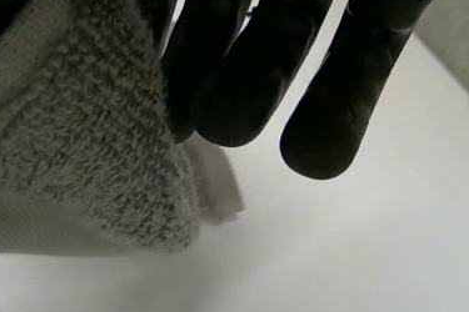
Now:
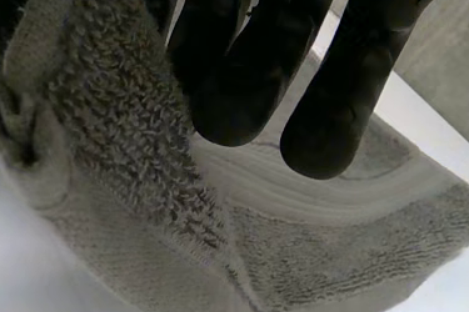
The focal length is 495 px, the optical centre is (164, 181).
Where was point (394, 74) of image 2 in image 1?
out of view
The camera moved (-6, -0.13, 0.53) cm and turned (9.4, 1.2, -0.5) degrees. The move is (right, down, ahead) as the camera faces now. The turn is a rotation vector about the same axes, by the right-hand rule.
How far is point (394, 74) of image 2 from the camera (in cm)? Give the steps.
Match in image 1: out of view, so can't triangulate
Estimated depth ≈ 61.7 cm
